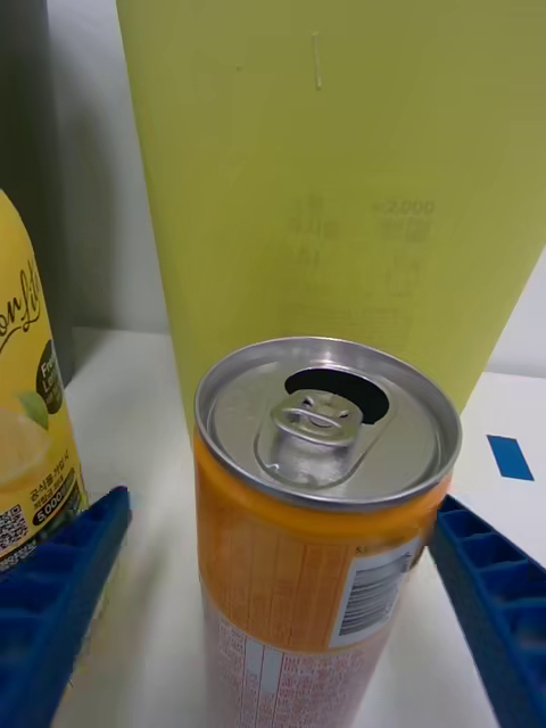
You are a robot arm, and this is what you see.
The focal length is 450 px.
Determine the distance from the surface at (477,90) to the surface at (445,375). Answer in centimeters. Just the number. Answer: 11
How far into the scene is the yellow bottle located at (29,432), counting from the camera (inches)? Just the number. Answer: 4
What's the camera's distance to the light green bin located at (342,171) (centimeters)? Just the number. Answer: 13
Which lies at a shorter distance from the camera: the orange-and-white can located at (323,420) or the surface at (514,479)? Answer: orange-and-white can located at (323,420)
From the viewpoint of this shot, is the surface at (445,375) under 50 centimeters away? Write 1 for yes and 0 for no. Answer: 1
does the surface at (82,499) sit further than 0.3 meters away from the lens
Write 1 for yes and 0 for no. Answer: 0
